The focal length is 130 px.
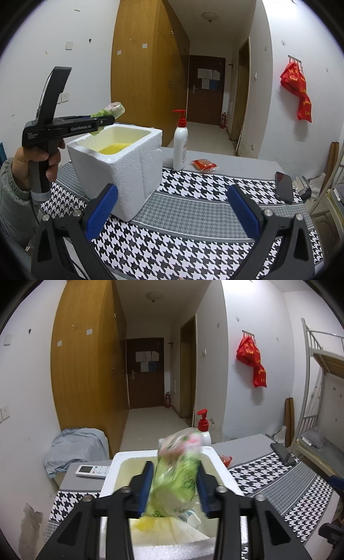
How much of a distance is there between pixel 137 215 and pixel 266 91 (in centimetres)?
151.6

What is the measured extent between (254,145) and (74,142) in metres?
1.654

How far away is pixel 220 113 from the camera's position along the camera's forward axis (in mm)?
3596

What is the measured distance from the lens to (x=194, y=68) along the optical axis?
3269mm

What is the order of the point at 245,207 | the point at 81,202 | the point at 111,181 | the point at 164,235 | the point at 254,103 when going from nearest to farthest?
the point at 245,207, the point at 111,181, the point at 164,235, the point at 81,202, the point at 254,103

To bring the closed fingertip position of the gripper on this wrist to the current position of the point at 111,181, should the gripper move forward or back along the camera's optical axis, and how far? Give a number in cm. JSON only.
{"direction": "forward", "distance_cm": 6.1}

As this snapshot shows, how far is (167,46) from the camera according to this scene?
152.8cm

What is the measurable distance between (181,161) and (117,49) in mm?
1664

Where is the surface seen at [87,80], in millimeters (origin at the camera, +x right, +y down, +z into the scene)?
(-902, -704, 1065)

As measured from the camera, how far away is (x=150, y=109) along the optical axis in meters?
1.472

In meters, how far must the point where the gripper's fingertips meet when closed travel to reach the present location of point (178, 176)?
0.290

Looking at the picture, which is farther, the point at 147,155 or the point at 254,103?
the point at 254,103

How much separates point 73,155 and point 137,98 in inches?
53.72

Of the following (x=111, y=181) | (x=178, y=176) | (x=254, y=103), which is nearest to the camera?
(x=111, y=181)

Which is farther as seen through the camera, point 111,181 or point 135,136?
point 135,136

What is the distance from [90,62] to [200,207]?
5.234 feet

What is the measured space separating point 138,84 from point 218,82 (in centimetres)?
276.5

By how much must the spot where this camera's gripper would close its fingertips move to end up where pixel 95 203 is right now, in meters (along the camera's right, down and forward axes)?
(-0.055, 0.004, -0.054)

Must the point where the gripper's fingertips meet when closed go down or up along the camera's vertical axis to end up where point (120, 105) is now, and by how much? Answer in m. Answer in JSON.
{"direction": "up", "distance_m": 0.118}

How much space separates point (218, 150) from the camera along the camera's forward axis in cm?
230.8

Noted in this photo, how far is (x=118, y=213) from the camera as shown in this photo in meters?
0.233

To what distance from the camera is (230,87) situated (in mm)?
3042

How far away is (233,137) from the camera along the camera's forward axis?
2700 millimetres

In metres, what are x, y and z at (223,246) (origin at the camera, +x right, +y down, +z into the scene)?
(0.104, 0.202, 0.196)

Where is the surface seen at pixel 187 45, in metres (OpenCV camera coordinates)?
(0.380, -2.620, 2.672)

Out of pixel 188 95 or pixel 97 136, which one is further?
pixel 188 95

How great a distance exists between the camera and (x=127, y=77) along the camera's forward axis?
135.4 cm
